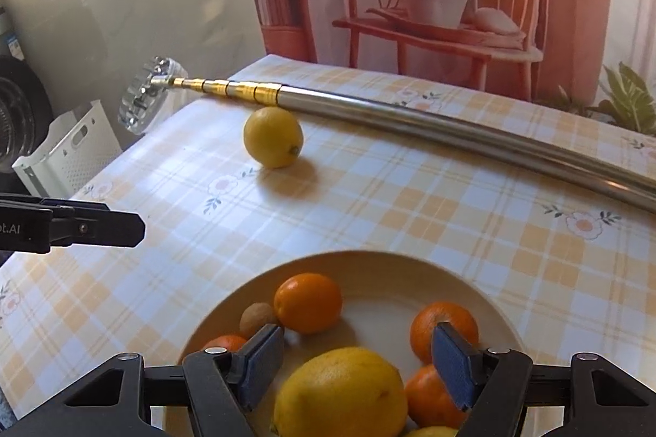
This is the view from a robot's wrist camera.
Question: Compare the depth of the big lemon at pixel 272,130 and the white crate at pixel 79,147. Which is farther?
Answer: white crate

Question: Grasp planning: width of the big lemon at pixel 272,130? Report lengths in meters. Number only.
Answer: 0.056

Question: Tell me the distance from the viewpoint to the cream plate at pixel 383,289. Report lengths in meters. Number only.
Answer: 0.255

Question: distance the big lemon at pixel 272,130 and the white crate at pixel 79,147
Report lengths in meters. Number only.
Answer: 0.996

